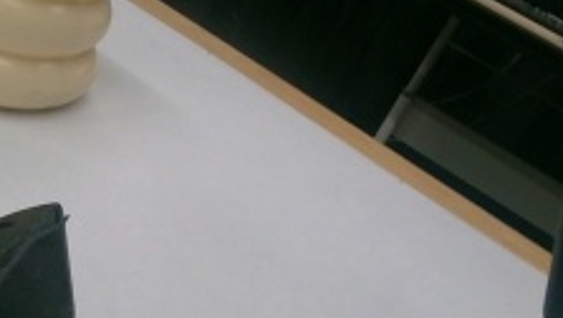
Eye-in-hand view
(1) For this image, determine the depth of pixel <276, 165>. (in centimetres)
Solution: around 37.3 cm
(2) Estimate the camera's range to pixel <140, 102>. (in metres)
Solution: around 0.366 m
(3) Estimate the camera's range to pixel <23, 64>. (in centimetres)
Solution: around 27.8 cm
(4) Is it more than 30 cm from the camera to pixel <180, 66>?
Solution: yes
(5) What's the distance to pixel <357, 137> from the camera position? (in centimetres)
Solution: around 53.5 cm
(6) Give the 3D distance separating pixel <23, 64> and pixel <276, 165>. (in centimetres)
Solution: around 16.8 cm
